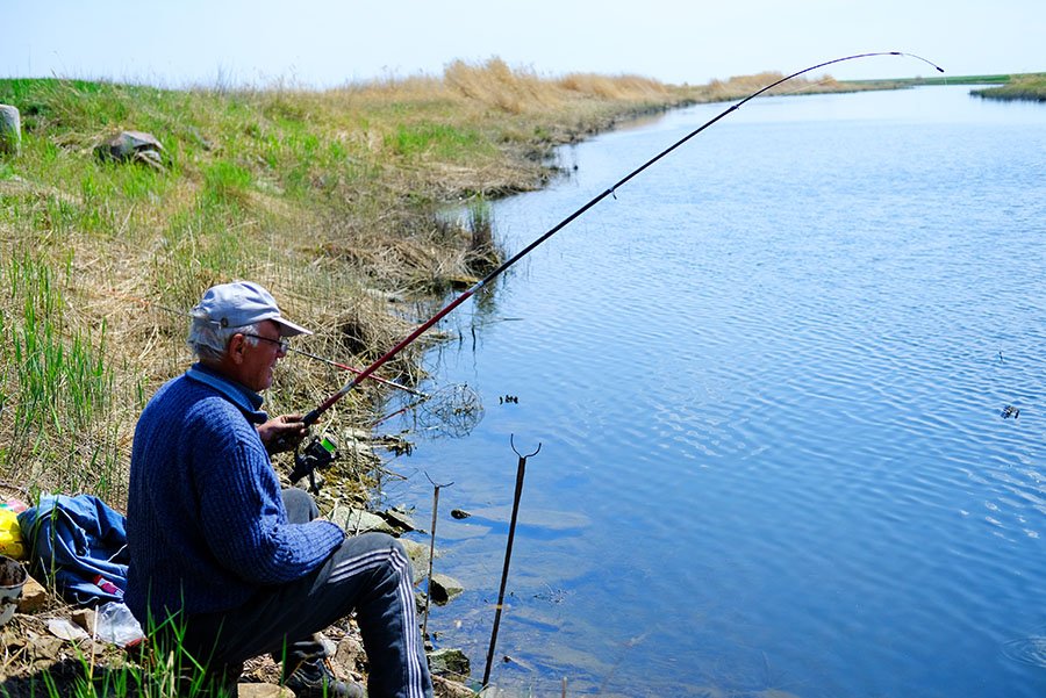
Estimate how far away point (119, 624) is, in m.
2.980
